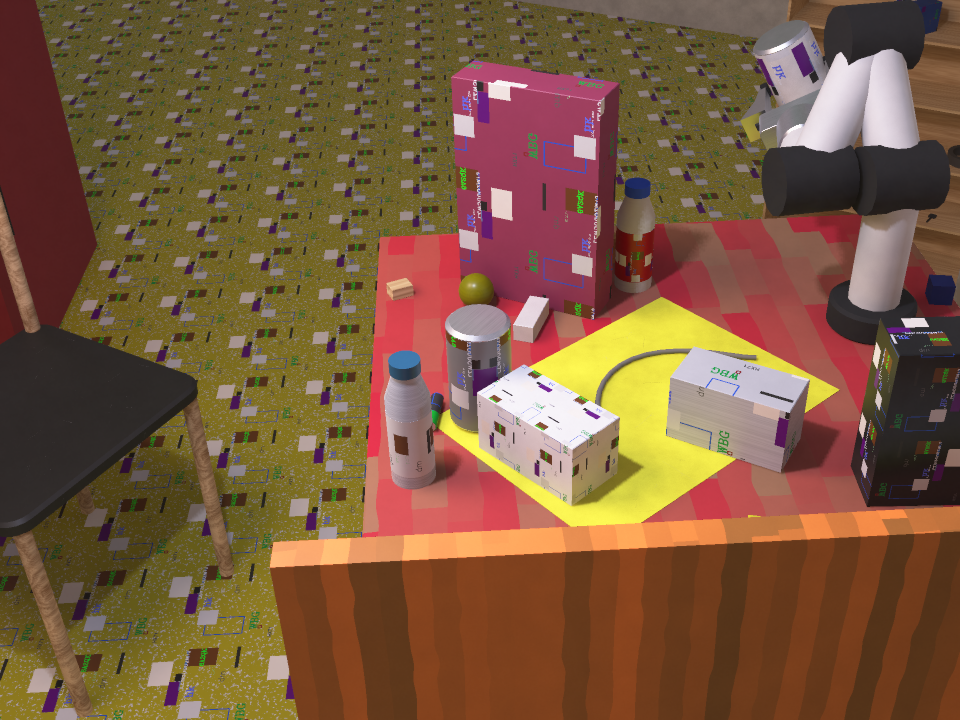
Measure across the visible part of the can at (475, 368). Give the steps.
Real size ≈ 6.4 cm
Opposite edges: (448, 369), (511, 367)
Apparent size = √((511 − 448)² + (369 − 367)²) = 63 px
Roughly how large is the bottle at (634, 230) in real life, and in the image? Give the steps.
Real size ≈ 14.3 cm
Opposite edges: (632, 292), (637, 178)
Apparent size = √((637 − 632)² + (292 − 178)²) = 114 px
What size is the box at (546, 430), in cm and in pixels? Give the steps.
Real size ≈ 15.3 cm
Opposite edges: (482, 390), (614, 473)
Apparent size = √((614 − 482)² + (473 − 390)²) = 156 px
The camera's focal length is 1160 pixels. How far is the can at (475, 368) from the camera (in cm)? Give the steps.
Distance = focal length × real size ÷ apparent size = 1160 × 6.4 ÷ 63 = 117.8 cm
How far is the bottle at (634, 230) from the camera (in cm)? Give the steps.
Distance = focal length × real size ÷ apparent size = 1160 × 14.3 ÷ 114 = 145.5 cm
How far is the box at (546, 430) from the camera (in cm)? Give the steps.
Distance = focal length × real size ÷ apparent size = 1160 × 15.3 ÷ 156 = 113.8 cm
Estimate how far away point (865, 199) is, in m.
1.234
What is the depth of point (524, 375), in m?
1.166
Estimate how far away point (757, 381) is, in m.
1.137
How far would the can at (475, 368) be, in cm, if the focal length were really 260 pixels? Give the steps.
Distance = focal length × real size ÷ apparent size = 260 × 6.4 ÷ 63 = 26.4 cm
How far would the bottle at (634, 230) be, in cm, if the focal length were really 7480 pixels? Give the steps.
Distance = focal length × real size ÷ apparent size = 7480 × 14.3 ÷ 114 = 938.3 cm
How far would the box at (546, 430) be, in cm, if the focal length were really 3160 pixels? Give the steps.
Distance = focal length × real size ÷ apparent size = 3160 × 15.3 ÷ 156 = 309.9 cm
